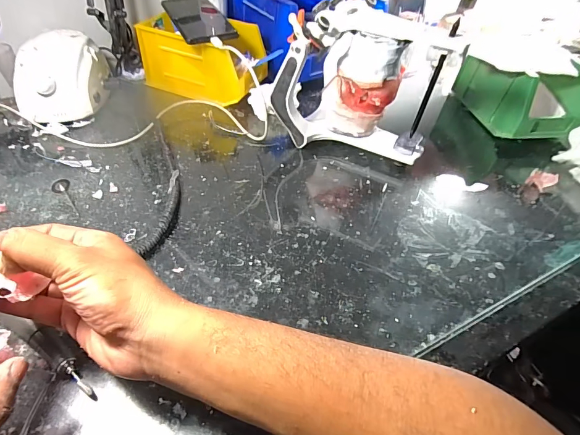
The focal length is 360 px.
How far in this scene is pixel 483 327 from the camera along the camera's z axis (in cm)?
32.9

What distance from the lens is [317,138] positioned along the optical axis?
495mm

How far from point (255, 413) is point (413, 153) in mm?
370

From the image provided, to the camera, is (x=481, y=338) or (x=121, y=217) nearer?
(x=481, y=338)

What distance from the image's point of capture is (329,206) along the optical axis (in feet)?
1.377

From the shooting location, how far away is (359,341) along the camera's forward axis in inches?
11.79

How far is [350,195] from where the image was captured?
1.437ft

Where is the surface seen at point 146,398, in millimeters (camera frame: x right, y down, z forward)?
(-106, 133, 242)

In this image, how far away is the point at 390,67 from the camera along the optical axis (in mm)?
426

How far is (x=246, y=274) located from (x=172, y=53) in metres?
0.366

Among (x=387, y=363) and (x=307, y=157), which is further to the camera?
(x=307, y=157)

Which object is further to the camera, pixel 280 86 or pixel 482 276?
pixel 280 86

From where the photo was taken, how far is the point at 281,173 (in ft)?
1.491

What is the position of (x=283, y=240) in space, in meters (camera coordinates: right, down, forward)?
(-0.008, 0.025, 0.375)

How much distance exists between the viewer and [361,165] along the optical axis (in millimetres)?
489

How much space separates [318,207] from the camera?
16.40 inches

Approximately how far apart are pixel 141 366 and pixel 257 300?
135 mm

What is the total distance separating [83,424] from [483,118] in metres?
0.630

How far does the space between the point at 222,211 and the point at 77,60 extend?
0.989 feet

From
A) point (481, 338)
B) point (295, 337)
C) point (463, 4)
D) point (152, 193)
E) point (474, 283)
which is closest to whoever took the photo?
point (295, 337)

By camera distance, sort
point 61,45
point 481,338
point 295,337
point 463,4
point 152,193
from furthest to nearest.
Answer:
1. point 463,4
2. point 61,45
3. point 152,193
4. point 481,338
5. point 295,337

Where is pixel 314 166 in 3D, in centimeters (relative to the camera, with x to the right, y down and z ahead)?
(2.9, -6.3, 47.2)

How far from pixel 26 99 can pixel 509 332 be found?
0.606 metres
